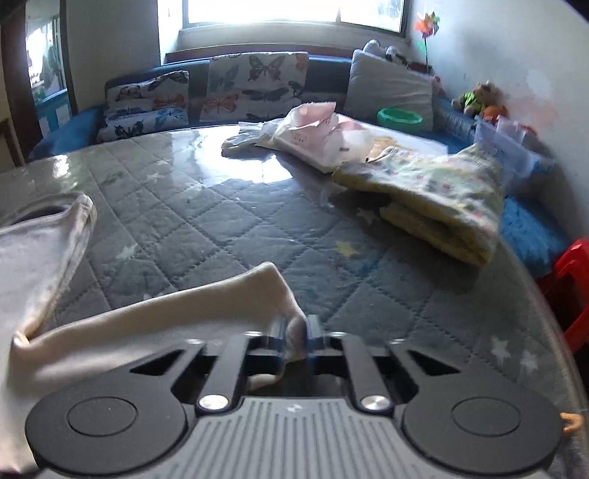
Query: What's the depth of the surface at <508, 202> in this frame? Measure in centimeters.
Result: 92.1 cm.
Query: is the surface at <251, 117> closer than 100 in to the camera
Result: Yes.
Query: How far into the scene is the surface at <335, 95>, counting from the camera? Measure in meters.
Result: 1.622 m.
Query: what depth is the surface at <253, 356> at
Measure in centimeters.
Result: 8.7 cm.
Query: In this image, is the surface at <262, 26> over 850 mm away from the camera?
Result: Yes.
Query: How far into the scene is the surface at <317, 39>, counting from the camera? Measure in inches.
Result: 75.6 in.
